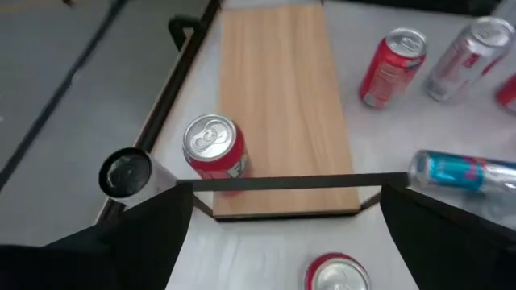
measured depth of the red can at pixel (400,55): 34 cm
EE vertical move in image to aim at the red can at pixel (400,55): up
the red can at pixel (400,55) offset from gripper (L/R): right by 17 cm
the blue can at pixel (476,174) offset from the gripper tips along pointing direction: 22 cm
L/R of the blue can at pixel (476,174) w.r.t. gripper: right
fingertip plane to the slim black-topped can at pixel (135,178): 13 cm
the slim black-topped can at pixel (135,178) left/right of gripper: left
